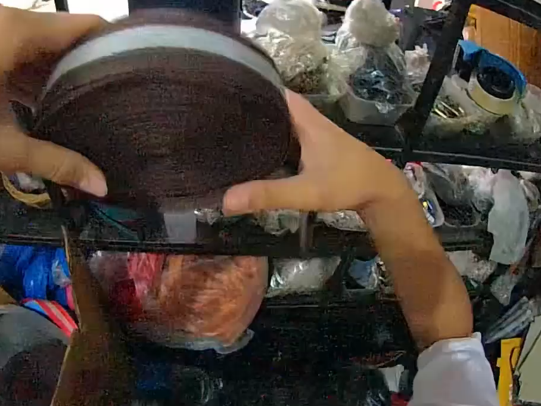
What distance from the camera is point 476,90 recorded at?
0.551 meters

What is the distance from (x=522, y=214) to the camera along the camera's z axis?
67.4 centimetres

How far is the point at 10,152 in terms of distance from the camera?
5.27 inches

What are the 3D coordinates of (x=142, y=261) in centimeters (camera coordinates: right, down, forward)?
(-25.3, 11.8, 69.6)

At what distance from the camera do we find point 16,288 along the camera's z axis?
25.00 inches

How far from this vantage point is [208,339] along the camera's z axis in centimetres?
77.8

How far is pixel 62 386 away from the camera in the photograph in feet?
2.204

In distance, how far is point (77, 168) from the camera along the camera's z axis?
159 mm

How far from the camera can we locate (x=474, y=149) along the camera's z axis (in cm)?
56.6

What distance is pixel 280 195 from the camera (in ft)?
0.736
